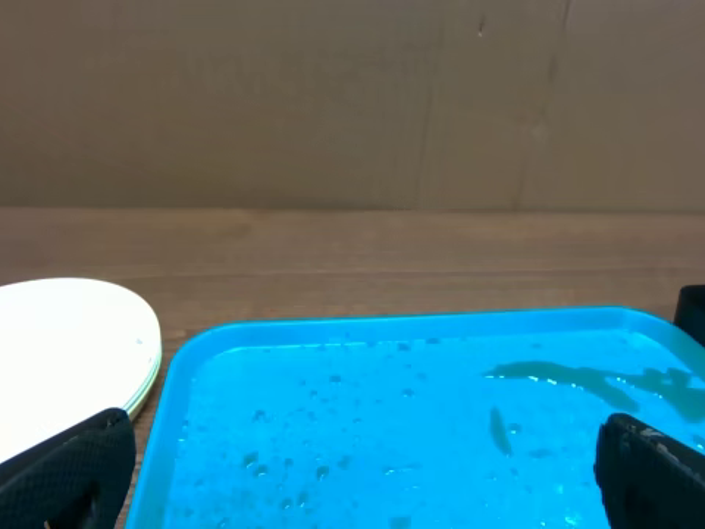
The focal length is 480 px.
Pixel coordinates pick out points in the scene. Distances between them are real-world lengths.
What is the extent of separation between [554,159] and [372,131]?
0.24 metres

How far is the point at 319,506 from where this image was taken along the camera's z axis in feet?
0.85

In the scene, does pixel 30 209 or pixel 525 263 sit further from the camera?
pixel 30 209

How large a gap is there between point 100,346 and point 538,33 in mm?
535

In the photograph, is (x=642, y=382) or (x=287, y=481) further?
(x=642, y=382)

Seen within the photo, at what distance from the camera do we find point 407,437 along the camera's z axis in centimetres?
30.1

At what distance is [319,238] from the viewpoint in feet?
1.79

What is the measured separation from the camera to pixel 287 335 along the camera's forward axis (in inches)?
14.84

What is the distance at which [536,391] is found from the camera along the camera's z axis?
0.34 meters

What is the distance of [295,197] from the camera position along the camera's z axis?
2.016ft

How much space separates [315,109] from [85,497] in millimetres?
524

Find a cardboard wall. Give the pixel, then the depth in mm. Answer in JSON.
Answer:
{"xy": [337, 103], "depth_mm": 553}

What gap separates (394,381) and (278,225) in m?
0.29

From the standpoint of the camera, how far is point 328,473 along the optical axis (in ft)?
0.91

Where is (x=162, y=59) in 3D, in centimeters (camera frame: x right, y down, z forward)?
(-20.8, -22.4, 52.5)

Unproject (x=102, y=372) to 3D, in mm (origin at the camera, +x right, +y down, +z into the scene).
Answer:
(-177, 76, 340)

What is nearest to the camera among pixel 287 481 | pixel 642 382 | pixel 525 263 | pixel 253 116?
pixel 287 481

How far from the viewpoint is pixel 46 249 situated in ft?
1.64
